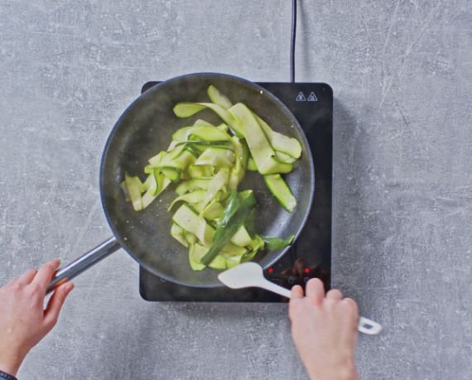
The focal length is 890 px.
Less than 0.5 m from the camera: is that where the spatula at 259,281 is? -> nope
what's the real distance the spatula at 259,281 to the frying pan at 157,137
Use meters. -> roughly 0.26 m
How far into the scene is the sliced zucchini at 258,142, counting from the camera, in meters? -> roughly 1.23 m
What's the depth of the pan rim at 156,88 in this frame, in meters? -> roughly 1.23 m
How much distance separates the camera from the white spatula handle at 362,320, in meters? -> roughly 1.14 m
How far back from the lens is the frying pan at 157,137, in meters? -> roughly 1.27 m
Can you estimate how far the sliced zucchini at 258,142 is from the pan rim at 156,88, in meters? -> roughly 0.16 m
